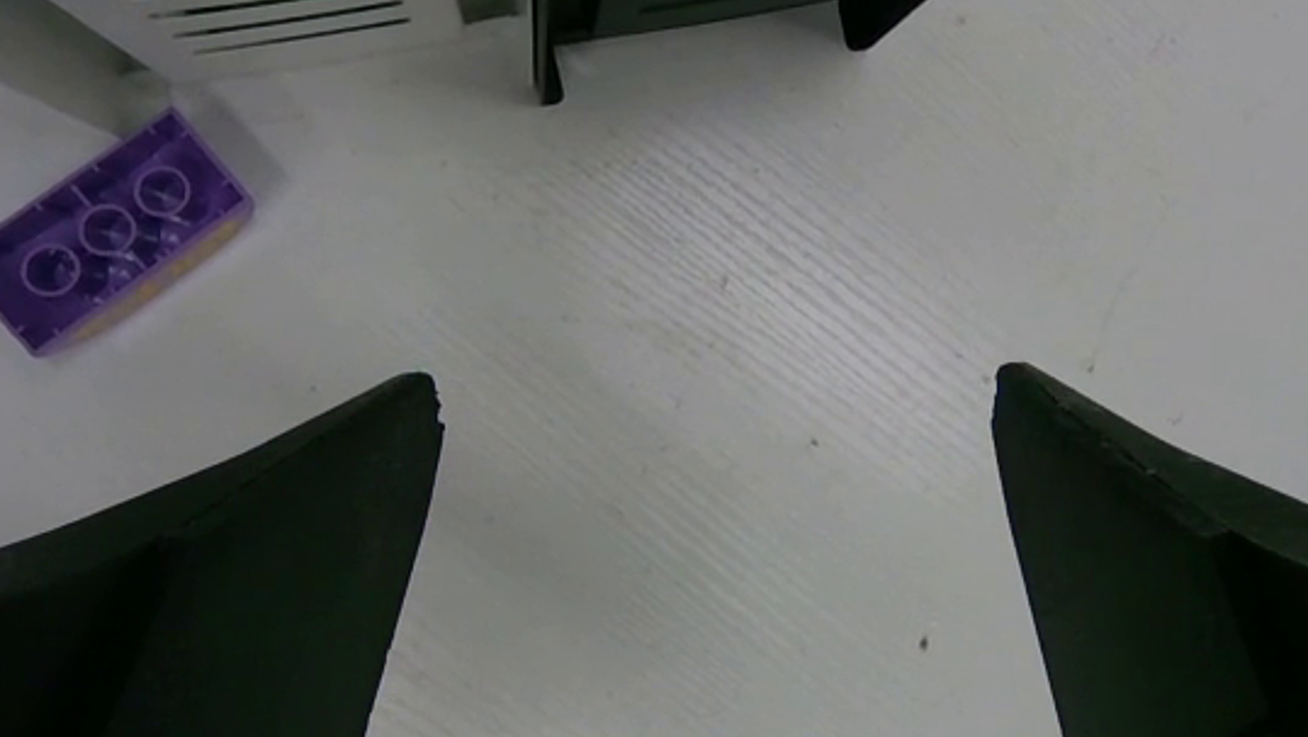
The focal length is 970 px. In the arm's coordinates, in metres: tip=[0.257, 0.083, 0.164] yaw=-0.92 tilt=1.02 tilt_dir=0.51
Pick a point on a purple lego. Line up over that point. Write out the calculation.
Purple lego: pixel (125, 224)
Where the gripper would land: (624, 393)
Gap right in the picture ~ -0.131 m
Gap up in the picture ~ 0.044 m
Picture right, in the arm's axes = (cos(yaw), sin(yaw)) = (cos(-0.92), sin(-0.92)) = (0.606, -0.796)
Picture up, in the arm's axes = (-sin(yaw), cos(yaw)) = (0.796, 0.606)
Move = gap right * picture right + gap up * picture up = -0.131 * (0.606, -0.796) + 0.044 * (0.796, 0.606) = (-0.044, 0.131) m
Goal = tip + move = (0.257, 0.083) + (-0.044, 0.131) = (0.213, 0.214) m
Distance to move = sqrt((-0.044)**2 + 0.131**2) = 0.138 m
Already lined up (within 0.02 m)? 0.138 >= 0.02, so no
